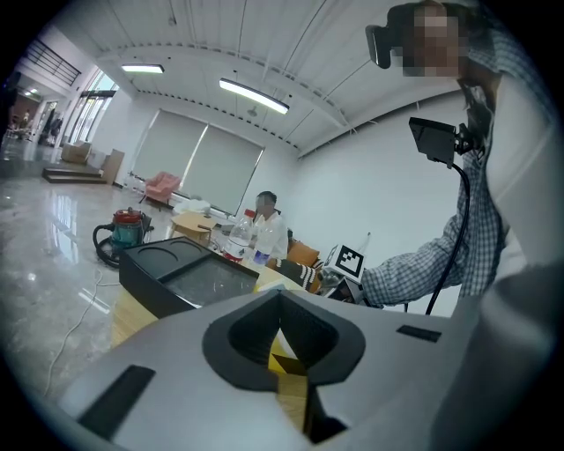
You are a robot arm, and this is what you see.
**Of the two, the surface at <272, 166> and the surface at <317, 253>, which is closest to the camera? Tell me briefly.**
The surface at <317, 253> is in front.

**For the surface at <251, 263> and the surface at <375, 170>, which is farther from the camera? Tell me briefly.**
The surface at <375, 170> is the farther one.

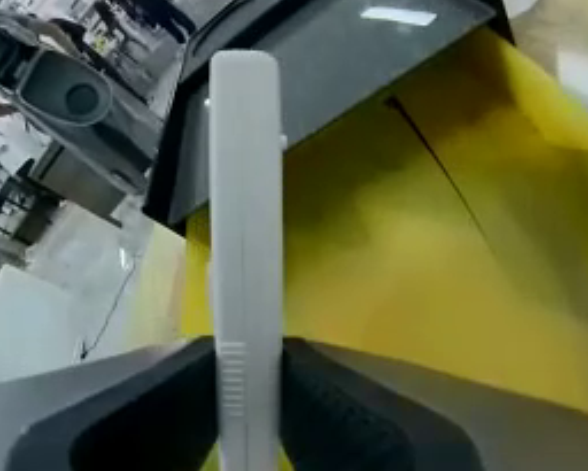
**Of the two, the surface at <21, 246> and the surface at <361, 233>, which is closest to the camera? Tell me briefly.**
The surface at <361, 233> is in front.

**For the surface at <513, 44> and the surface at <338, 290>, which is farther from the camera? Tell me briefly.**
The surface at <338, 290> is the farther one.

